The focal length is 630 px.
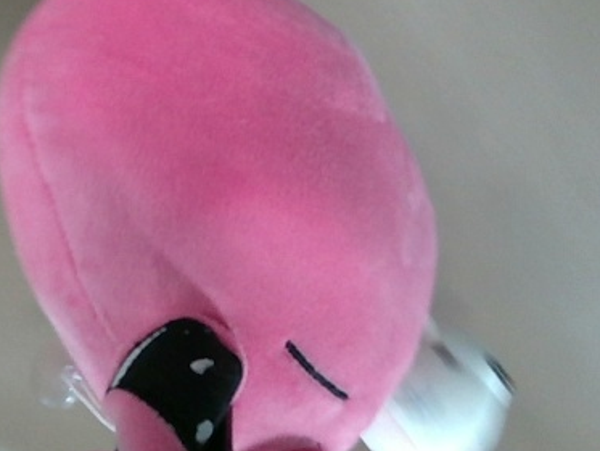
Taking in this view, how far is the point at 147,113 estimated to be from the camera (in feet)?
0.590

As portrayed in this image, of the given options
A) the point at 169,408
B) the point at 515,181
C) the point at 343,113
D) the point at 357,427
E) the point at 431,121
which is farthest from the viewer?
the point at 515,181

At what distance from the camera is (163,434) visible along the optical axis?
119 mm

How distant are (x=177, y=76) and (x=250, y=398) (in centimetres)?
9.7

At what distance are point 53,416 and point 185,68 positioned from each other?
536mm

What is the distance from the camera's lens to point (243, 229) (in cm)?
17.2

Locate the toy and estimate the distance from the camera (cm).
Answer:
(216, 181), 17.6 cm

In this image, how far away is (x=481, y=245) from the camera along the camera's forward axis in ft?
1.842

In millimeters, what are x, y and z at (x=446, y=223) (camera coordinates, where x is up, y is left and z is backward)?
(2, -121, -541)

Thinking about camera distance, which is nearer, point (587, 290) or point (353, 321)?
point (353, 321)

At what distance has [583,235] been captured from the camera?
0.572 metres

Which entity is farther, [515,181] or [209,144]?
[515,181]

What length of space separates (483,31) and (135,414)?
1.323 feet

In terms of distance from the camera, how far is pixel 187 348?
5.41 inches

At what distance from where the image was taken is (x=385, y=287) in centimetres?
19.0

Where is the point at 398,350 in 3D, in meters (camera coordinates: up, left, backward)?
(-0.037, -0.028, -0.189)

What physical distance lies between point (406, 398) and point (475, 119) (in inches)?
8.40

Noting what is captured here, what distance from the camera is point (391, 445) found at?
447 mm
